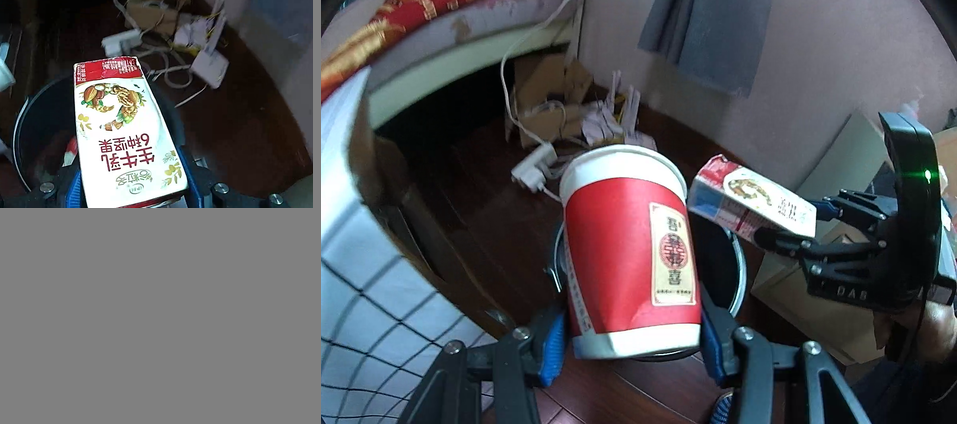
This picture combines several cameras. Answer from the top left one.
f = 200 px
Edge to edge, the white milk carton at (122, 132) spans 50mm.
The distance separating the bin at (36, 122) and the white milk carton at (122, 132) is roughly 243mm.
